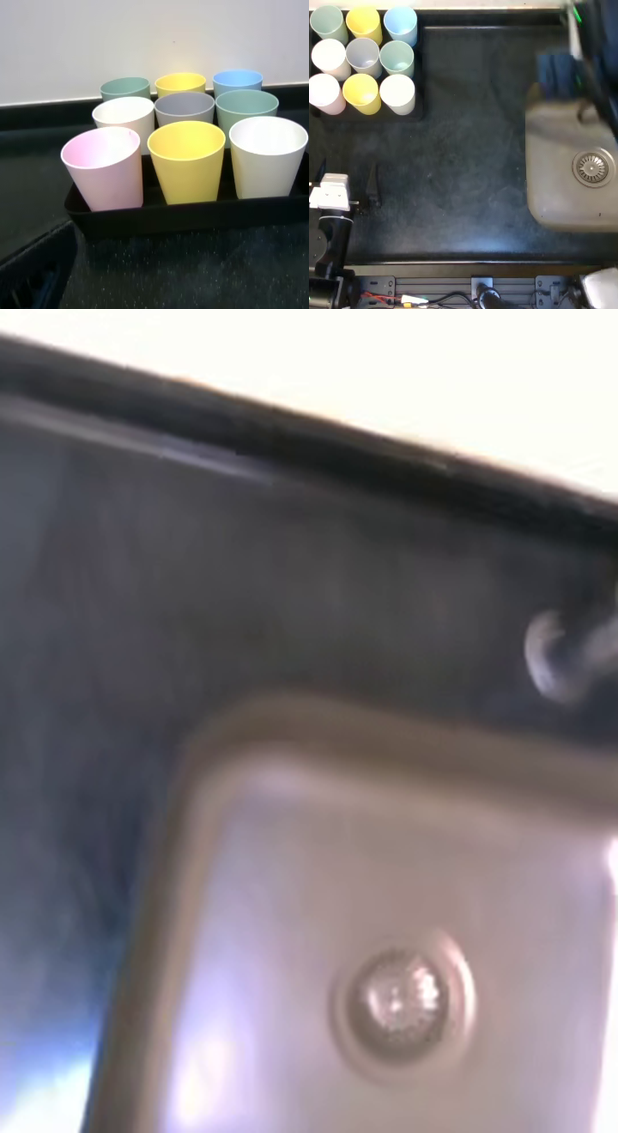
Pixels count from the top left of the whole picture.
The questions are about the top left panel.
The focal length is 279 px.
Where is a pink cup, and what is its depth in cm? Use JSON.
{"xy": [103, 167], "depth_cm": 23.7}
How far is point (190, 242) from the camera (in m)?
0.270
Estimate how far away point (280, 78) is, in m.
0.479
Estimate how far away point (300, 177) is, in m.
0.318
